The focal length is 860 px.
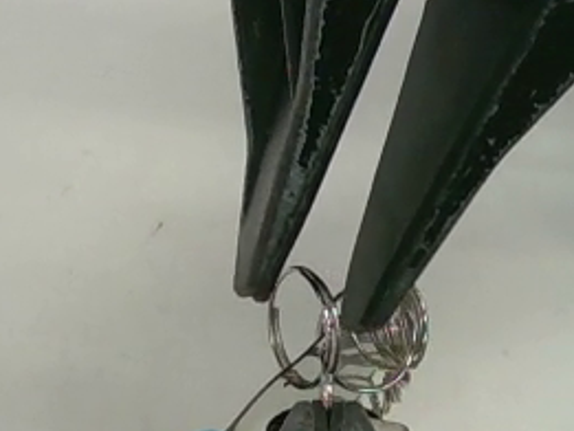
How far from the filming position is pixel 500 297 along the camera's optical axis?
1.171 feet

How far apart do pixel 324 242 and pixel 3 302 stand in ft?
0.45

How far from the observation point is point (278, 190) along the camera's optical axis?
140 millimetres

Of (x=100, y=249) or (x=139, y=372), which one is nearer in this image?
(x=139, y=372)

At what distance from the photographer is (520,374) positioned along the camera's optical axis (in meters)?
0.33

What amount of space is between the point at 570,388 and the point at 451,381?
0.05 m

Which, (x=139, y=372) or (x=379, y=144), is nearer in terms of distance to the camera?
(x=139, y=372)

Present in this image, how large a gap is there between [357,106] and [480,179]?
0.31 metres

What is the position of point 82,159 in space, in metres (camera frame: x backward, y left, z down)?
(-0.418, 0.096, -0.026)

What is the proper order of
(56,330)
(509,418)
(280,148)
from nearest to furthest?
(280,148) < (509,418) < (56,330)

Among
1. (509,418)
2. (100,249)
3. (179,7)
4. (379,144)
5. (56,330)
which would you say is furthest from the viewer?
(179,7)

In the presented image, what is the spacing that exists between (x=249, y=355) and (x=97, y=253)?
0.09 metres

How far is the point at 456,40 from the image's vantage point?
14.6 centimetres

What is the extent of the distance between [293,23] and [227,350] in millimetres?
211

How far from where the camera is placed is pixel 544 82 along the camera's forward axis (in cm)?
13.0

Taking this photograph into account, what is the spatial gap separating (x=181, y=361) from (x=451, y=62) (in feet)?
0.72

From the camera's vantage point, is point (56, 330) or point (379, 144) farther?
point (379, 144)

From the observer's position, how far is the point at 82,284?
36.4cm

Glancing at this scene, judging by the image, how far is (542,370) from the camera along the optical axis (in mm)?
331

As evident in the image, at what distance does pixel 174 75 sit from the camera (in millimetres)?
462

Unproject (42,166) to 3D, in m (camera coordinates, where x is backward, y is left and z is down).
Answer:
(-0.415, 0.114, -0.022)

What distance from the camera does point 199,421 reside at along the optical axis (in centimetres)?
31.7

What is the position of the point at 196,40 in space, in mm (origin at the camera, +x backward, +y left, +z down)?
(-484, 48, -94)
